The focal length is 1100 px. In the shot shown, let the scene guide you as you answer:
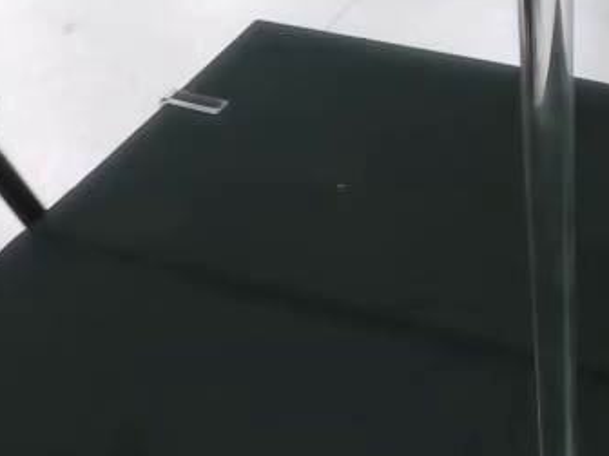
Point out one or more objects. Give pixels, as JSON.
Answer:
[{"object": "rod", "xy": [550, 225]}]

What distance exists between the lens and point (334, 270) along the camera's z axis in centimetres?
66.9

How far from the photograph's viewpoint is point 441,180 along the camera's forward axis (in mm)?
750

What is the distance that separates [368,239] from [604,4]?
2.269 metres

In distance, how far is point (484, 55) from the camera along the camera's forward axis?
2508 mm

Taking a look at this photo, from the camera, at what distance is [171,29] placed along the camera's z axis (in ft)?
8.558

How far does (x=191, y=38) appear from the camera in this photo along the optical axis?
257.5 centimetres

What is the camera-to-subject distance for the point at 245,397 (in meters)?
0.581

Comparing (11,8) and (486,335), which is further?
(11,8)

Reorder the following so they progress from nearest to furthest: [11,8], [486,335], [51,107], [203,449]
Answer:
[203,449], [486,335], [51,107], [11,8]

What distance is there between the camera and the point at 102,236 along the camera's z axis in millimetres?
700

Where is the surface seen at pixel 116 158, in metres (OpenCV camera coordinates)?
(-0.129, -0.048, 0.775)

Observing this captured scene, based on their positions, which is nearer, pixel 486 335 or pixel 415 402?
pixel 415 402

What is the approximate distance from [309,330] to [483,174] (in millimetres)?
201

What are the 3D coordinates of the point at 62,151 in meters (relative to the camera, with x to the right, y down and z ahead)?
(-0.470, -0.150, 2.199)

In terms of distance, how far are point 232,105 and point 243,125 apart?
0.032 metres

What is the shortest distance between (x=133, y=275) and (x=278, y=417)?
14.9 cm

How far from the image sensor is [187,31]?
8.559 ft
